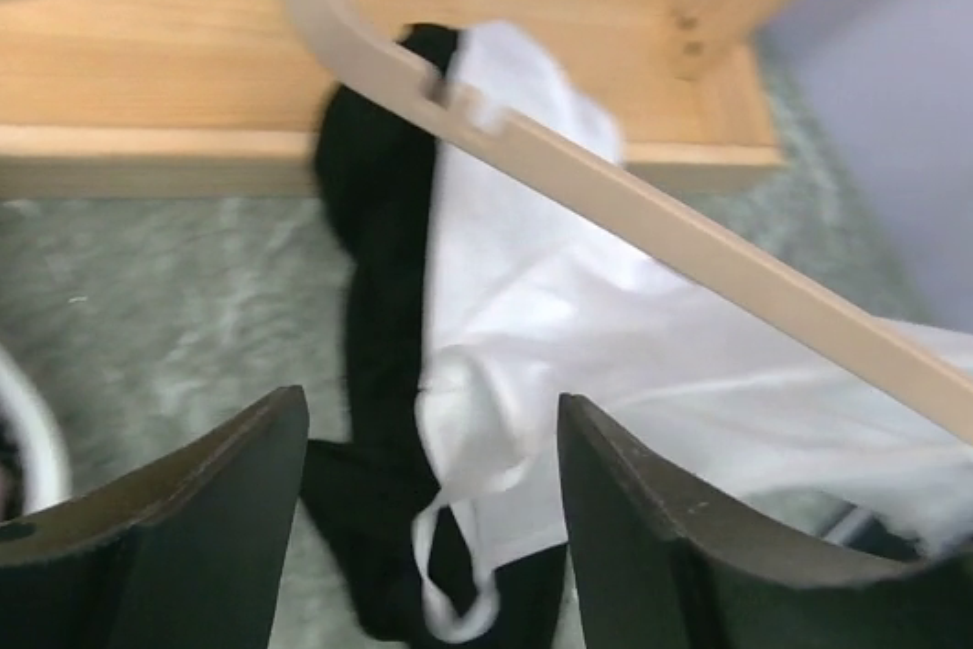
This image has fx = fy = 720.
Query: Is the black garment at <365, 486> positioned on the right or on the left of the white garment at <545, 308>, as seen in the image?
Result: Left.
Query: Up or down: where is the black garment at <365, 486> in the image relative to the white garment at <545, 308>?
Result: Down.
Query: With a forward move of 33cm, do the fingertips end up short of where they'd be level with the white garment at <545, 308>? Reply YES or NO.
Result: NO.
